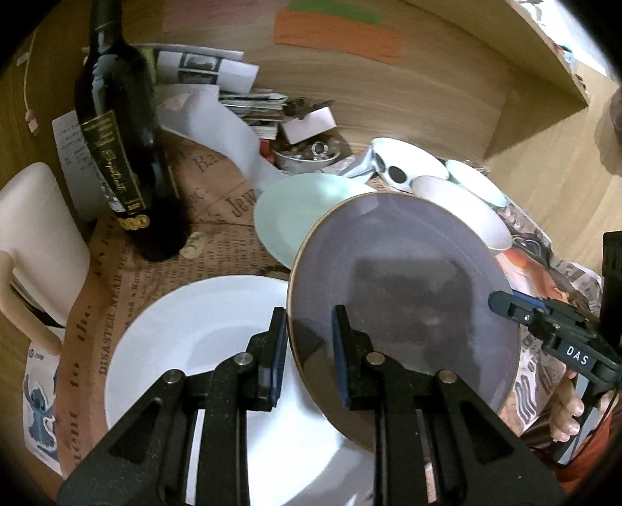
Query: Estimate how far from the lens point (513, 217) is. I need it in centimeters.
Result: 39.2 cm.
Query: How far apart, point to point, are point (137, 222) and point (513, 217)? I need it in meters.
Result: 0.652 m.
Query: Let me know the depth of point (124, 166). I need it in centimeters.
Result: 13.6 cm.
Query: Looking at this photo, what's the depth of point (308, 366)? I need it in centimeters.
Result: 10.6 cm.
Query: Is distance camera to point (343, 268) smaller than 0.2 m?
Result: Yes.
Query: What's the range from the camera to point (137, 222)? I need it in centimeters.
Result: 17.4 cm.
